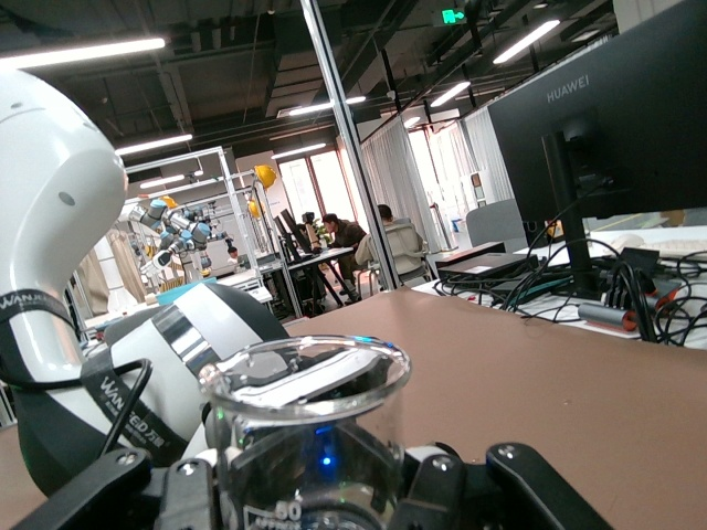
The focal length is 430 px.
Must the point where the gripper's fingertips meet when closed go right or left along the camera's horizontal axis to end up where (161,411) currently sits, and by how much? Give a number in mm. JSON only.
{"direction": "left", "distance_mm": 118}

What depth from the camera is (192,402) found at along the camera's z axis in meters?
0.288

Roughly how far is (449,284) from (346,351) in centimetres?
112.6

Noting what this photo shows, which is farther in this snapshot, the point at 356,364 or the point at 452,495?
the point at 356,364

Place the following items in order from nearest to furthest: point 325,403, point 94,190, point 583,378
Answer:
point 325,403
point 94,190
point 583,378

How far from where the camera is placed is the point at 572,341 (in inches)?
25.53

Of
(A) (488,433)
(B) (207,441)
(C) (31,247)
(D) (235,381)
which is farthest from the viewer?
(A) (488,433)

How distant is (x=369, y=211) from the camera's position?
4.559ft

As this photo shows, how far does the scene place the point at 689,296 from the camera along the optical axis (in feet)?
2.188

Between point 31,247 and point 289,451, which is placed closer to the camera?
point 289,451

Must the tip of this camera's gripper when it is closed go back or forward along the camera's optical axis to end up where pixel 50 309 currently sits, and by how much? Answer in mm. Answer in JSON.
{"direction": "forward", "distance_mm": 177}

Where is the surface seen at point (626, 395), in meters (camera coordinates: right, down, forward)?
(0.301, 0.144, 0.471)

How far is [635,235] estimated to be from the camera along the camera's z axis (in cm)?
113.8

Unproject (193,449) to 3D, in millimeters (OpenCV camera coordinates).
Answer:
(-103, 116, 270)

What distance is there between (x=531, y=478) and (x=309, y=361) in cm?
6.6

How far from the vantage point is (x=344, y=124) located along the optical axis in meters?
1.349

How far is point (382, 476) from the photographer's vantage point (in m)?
0.106

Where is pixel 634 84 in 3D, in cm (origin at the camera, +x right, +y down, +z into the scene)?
(47.2, -30.9, 71.7)

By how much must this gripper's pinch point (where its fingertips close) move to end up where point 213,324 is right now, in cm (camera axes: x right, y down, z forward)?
(-8.8, -2.0, 13.4)

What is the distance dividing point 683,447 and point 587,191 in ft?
2.084

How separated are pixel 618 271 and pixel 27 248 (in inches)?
30.73

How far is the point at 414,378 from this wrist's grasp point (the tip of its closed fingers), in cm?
54.4

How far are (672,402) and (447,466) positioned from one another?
0.456m

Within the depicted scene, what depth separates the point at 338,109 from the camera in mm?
1345

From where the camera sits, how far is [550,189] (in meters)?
0.983
